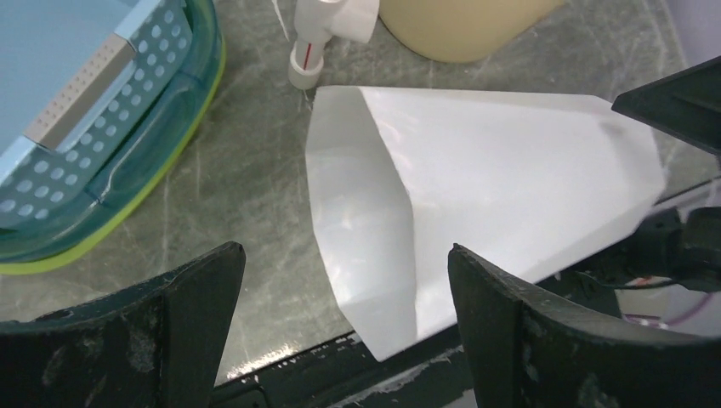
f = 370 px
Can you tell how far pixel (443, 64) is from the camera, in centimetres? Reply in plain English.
Looking through the camera, pixel (443, 64) is about 46 cm away.
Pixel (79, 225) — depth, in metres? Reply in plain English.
Relative to the camera, pixel (79, 225) sits at a depth of 0.23 m.
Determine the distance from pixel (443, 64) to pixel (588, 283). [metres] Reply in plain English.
The actual distance between pixel (443, 64) and pixel (588, 283) is close to 0.34 m.
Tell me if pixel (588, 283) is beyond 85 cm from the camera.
No
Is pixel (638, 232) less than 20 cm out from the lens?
No
